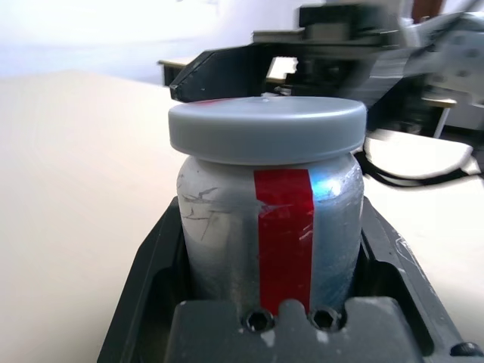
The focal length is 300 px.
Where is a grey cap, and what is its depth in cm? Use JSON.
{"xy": [267, 128], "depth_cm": 7.0}
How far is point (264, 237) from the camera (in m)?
0.075
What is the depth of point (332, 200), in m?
0.075
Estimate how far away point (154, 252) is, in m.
0.088
